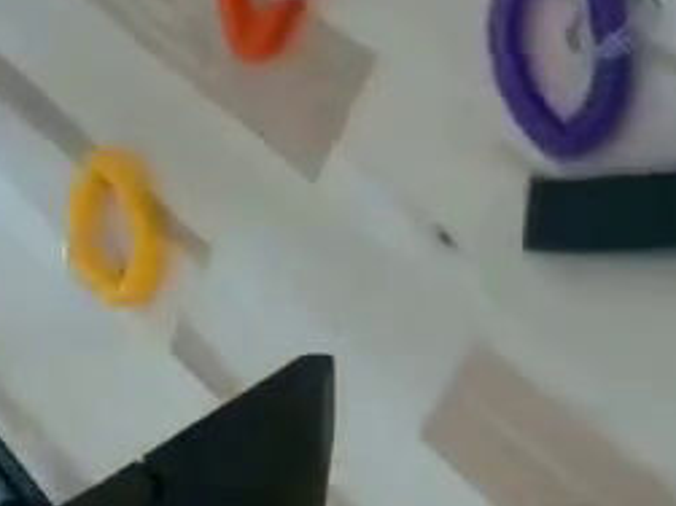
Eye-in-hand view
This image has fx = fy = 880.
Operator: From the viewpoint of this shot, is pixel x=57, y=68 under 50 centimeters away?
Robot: Yep.
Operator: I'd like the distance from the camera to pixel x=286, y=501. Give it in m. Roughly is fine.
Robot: Its depth is about 0.09 meters.
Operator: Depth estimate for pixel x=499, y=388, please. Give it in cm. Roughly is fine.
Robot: Depth: 25 centimeters.
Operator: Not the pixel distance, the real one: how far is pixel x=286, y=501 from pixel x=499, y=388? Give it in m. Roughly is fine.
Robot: About 0.17 meters, straight-line.
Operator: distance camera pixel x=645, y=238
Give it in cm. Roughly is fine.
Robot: 21 centimeters from the camera.
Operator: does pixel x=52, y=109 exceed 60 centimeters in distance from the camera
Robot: Nope.
